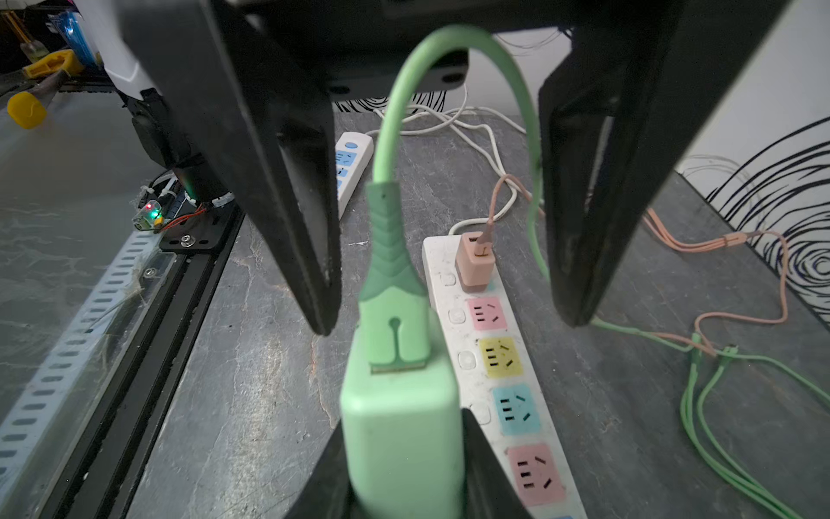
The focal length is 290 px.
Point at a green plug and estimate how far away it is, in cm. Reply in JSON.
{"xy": [393, 301], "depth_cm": 5.7}
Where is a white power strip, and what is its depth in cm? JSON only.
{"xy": [355, 145], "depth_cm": 46.3}
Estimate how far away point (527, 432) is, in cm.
23.2
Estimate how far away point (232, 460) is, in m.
0.237
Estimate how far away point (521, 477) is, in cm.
21.5
